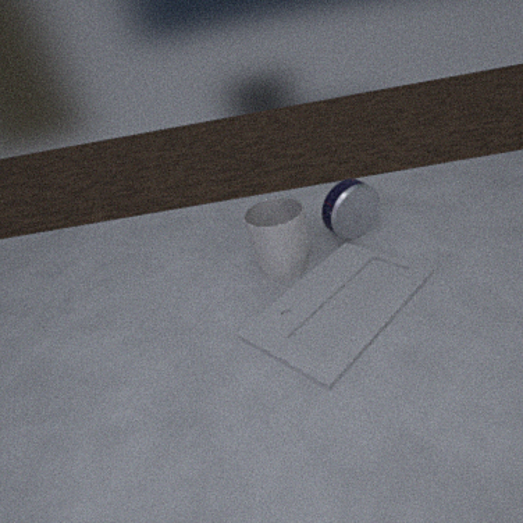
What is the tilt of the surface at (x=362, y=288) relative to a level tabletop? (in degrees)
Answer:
0
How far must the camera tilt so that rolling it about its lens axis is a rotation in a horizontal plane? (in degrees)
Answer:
57
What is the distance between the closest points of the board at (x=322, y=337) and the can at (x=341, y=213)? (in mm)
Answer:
8
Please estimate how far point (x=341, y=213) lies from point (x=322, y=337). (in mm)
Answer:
198
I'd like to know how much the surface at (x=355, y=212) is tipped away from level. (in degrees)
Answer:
90
